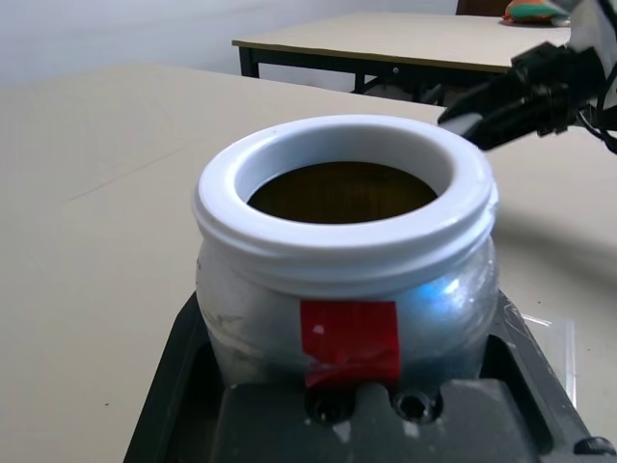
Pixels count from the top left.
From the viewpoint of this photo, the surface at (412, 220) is 6.1 centimeters away.
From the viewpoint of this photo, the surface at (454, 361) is 6.8 centimeters away.
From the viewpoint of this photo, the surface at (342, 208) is 10.1 centimeters away.
